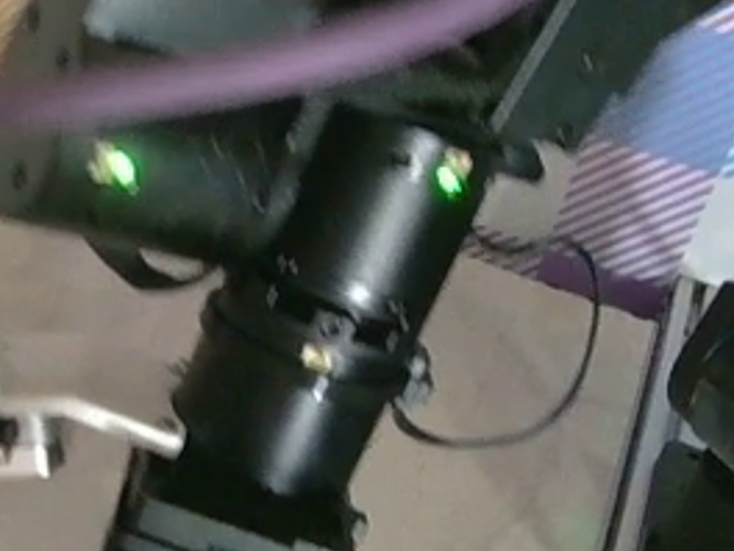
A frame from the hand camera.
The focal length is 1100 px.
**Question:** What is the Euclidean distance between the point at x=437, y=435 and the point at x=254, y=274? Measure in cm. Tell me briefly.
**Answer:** The distance of the point at x=437, y=435 from the point at x=254, y=274 is about 32.4 cm.

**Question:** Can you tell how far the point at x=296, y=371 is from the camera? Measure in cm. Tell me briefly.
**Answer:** The point at x=296, y=371 lies at roughly 26.7 cm from the camera.

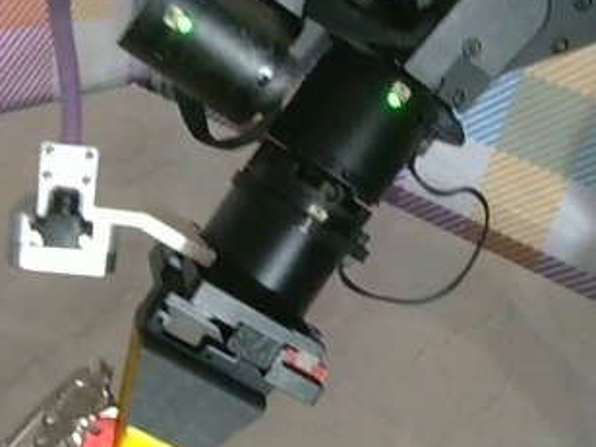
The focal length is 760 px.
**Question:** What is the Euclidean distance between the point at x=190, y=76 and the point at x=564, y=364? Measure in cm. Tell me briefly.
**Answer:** The distance of the point at x=190, y=76 from the point at x=564, y=364 is about 46.1 cm.

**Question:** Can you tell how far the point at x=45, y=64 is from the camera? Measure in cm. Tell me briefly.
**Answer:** The point at x=45, y=64 lies at roughly 88.8 cm from the camera.

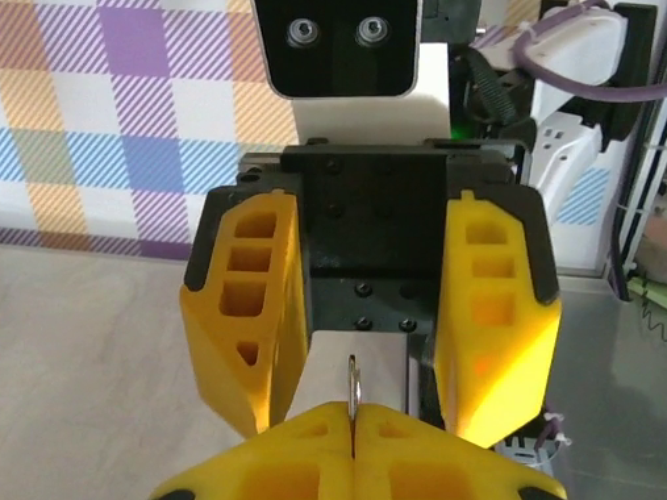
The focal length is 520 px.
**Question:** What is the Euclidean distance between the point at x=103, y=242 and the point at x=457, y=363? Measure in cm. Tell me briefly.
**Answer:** The distance of the point at x=103, y=242 from the point at x=457, y=363 is about 87.1 cm.

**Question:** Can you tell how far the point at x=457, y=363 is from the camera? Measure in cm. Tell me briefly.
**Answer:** The point at x=457, y=363 lies at roughly 11.0 cm from the camera.

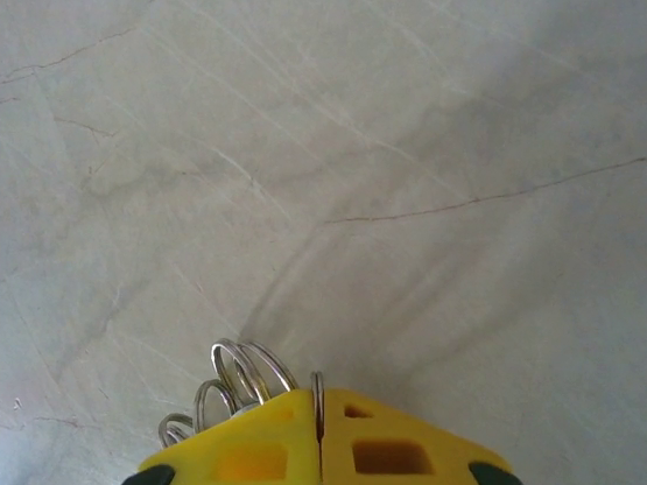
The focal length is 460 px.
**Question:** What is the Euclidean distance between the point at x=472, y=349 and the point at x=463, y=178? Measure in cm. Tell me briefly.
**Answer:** The distance of the point at x=472, y=349 from the point at x=463, y=178 is about 3.3 cm.

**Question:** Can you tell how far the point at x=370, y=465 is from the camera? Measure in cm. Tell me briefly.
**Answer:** The point at x=370, y=465 lies at roughly 7.3 cm from the camera.

